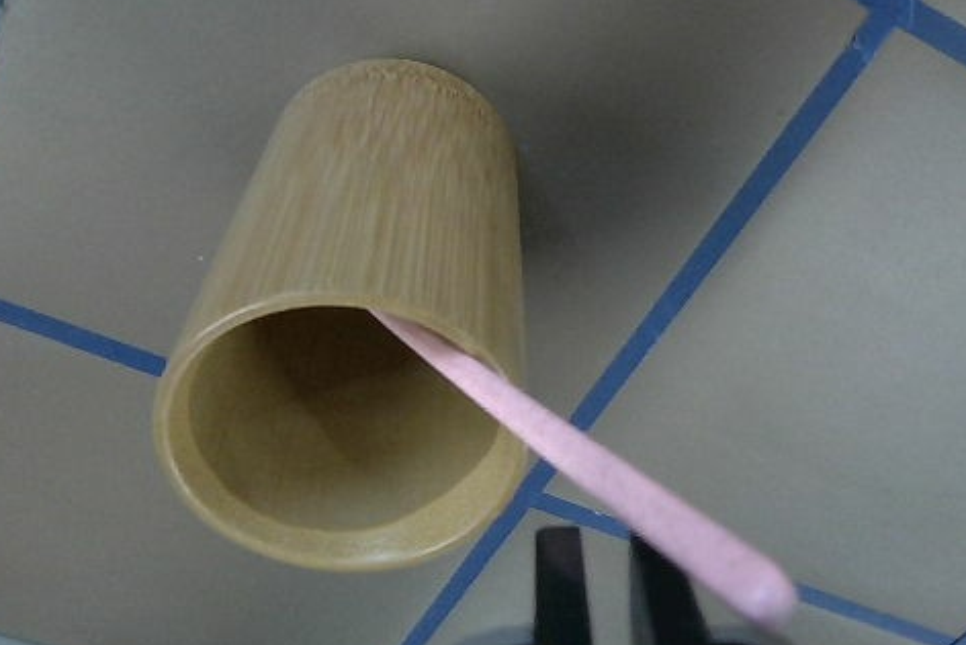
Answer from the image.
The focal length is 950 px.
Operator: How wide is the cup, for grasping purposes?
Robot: 0.074 m.
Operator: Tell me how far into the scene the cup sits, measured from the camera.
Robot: 0.254 m.
